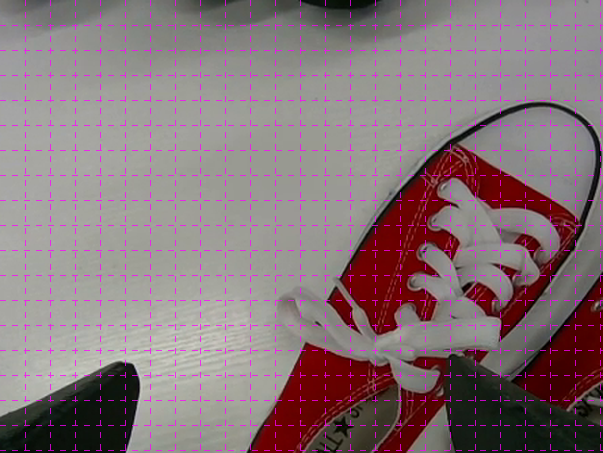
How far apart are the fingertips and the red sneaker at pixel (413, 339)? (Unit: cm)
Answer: The separation between the fingertips and the red sneaker at pixel (413, 339) measures 6.4 cm.
